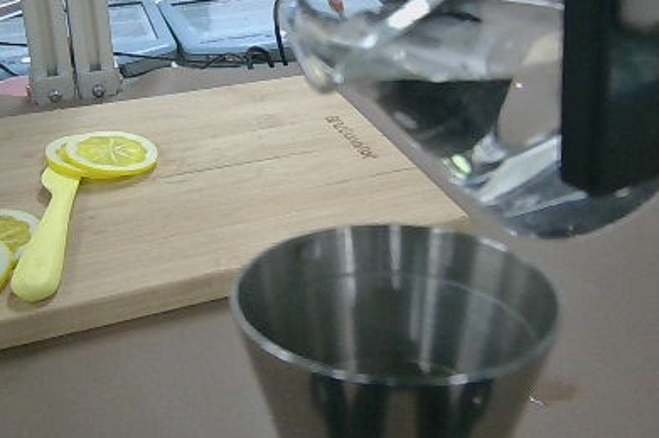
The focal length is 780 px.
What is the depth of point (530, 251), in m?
0.45
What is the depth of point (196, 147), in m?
0.53
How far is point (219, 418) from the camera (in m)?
0.34
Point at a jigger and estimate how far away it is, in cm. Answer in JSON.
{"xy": [398, 341], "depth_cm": 20.4}
